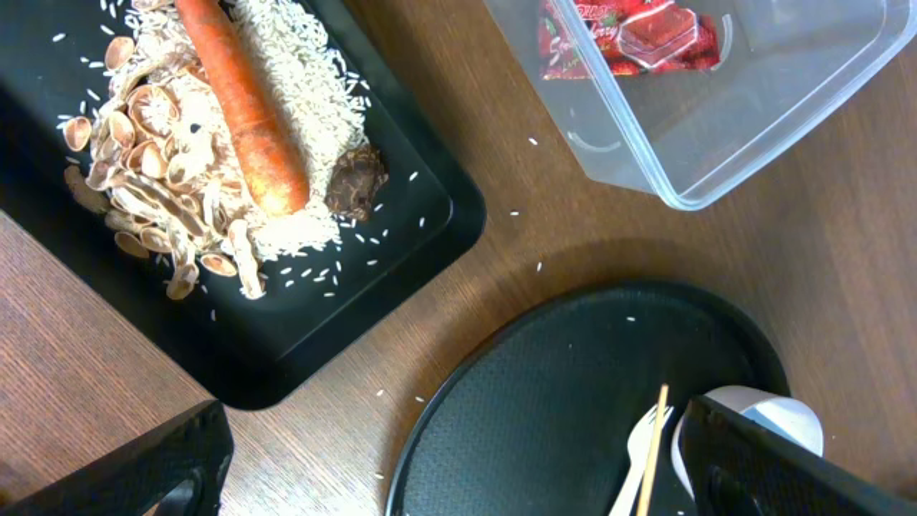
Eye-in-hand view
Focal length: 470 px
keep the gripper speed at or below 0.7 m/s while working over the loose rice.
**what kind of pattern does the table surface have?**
brown wood grain

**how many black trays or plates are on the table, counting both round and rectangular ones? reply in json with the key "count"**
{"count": 2}

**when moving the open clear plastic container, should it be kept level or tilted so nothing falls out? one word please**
level

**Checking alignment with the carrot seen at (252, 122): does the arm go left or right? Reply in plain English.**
Pretty sure it's left.

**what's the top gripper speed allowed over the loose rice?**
the gripper can go at most 0.7 m/s over the loose rice.

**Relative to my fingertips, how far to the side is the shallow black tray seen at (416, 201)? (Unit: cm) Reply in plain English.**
From here, 2.8 cm left.

